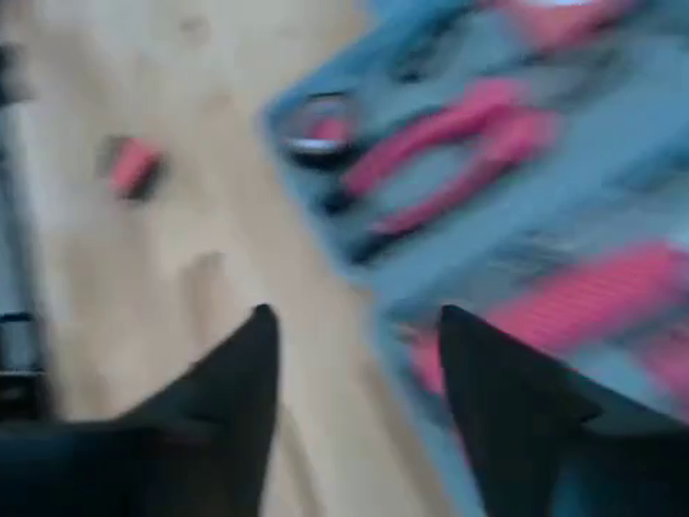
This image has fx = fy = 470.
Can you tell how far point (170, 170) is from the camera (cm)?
Its depth is about 30.1 centimetres.
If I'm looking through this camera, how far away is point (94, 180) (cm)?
Point (94, 180) sits about 32.1 centimetres away.
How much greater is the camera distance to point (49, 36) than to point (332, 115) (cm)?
Depth difference is 12.8 centimetres.
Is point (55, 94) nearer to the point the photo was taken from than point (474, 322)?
no
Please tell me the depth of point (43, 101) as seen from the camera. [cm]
About 36.5 centimetres from the camera.
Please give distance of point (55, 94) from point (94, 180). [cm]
Around 10.4 centimetres.
